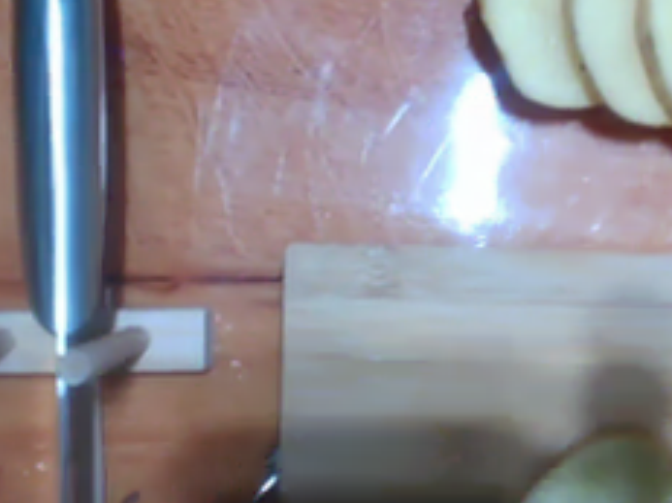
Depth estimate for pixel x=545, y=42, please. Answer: Roughly 15.4 inches from the viewpoint.
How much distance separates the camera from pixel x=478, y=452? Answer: Maybe 15.7 inches.
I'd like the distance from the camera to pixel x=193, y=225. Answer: About 16.5 inches from the camera.
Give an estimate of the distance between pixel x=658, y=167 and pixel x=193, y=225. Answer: Just about 5.8 inches.
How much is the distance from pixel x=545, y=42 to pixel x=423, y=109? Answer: About 1.8 inches, straight-line.
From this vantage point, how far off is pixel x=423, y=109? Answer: I'd say 16.5 inches.
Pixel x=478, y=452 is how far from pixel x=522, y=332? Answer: The distance is about 1.5 inches.
